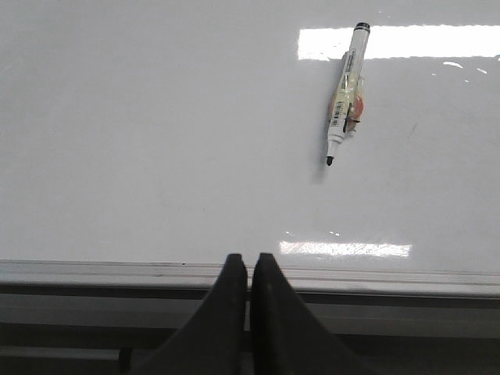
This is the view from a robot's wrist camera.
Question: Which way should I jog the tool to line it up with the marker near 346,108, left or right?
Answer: Should be right.

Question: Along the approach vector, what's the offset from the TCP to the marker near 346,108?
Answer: Around 23.5cm forward.

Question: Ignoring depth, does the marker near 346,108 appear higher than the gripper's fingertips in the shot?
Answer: Yes.

